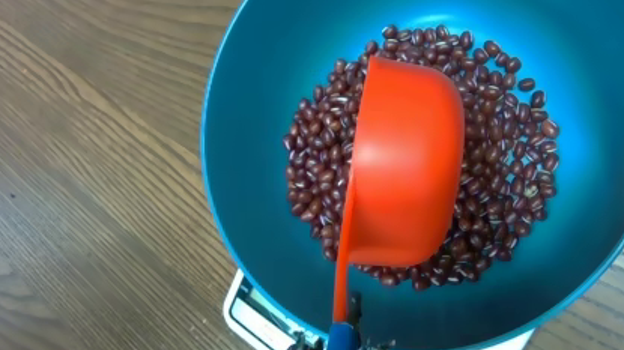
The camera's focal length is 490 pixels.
Let me know the depth of the surface at (101, 114). ~0.385 m.
Compare the surface at (197, 95) with the surface at (21, 221): which one is closer to the camera? The surface at (197, 95).
What distance is the surface at (39, 113) from the camera at? ~0.417 m.
Measure the straight-line distance from the surface at (24, 83) to the surface at (101, 114). ~0.098 m.
Estimate depth: the surface at (537, 296). ~0.157 m.
I'd like to know which is nearer the camera: the surface at (24, 83) or the surface at (444, 299). The surface at (444, 299).
